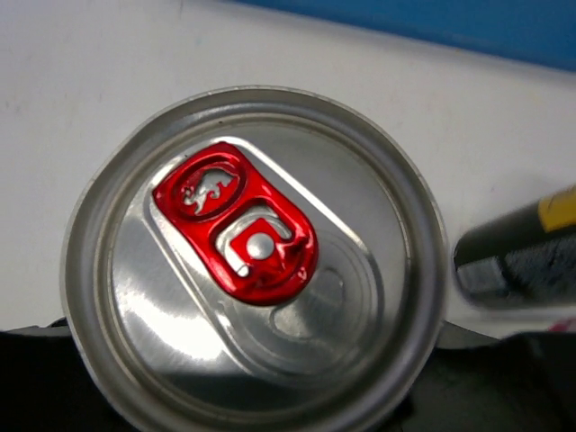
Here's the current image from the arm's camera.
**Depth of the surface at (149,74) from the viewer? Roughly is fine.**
About 25 centimetres from the camera.

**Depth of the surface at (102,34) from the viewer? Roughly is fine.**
About 25 centimetres from the camera.

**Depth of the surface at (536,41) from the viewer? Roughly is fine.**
About 29 centimetres from the camera.

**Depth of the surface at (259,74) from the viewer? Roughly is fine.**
About 26 centimetres from the camera.

